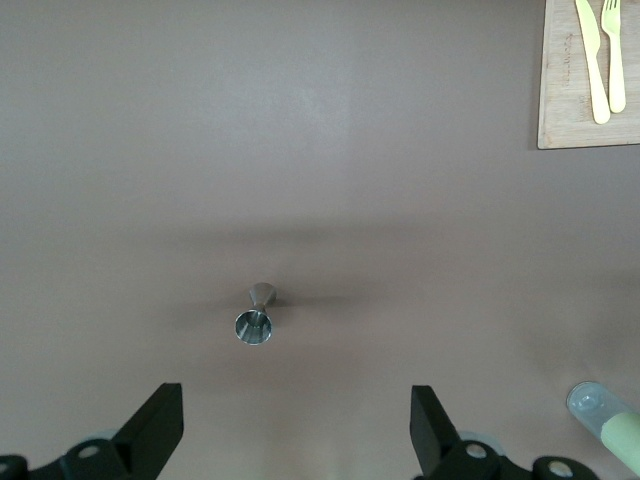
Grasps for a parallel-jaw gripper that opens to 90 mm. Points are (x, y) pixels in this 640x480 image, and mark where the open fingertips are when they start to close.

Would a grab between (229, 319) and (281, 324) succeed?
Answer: Yes

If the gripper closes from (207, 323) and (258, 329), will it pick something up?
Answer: No

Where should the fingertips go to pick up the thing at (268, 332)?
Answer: [[231, 313], [280, 324]]

